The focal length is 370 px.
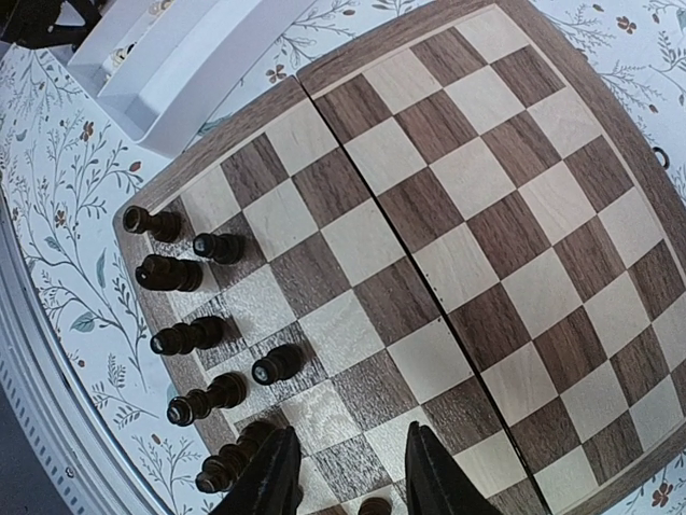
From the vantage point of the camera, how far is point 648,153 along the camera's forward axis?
0.139m

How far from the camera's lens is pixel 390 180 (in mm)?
164

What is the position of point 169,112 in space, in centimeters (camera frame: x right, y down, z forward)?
(-10.1, -8.4, 18.7)

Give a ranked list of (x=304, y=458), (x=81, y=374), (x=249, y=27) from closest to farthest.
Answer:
(x=304, y=458) < (x=249, y=27) < (x=81, y=374)

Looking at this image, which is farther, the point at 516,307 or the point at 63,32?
the point at 63,32

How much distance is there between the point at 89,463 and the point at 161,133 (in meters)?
0.264

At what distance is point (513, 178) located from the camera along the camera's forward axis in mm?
153

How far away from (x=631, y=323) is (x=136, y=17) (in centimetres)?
42.0

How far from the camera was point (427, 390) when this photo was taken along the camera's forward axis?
0.152 m

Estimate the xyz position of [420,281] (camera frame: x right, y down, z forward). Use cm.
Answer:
(3.4, 1.1, 15.7)

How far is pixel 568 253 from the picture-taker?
14.5 cm

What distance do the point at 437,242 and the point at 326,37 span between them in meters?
0.153

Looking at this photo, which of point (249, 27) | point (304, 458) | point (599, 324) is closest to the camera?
point (599, 324)

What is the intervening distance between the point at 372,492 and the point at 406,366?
0.221ft

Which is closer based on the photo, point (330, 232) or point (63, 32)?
point (330, 232)

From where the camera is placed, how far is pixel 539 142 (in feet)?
0.498

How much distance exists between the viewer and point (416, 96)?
16.6cm

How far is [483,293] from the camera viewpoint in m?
0.151

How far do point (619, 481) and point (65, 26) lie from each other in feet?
1.629

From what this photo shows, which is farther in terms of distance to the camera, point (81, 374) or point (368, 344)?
point (81, 374)

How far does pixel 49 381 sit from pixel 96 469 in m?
0.085

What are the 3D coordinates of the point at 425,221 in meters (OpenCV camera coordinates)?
(0.037, -0.016, 0.159)

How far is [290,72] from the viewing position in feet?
0.688
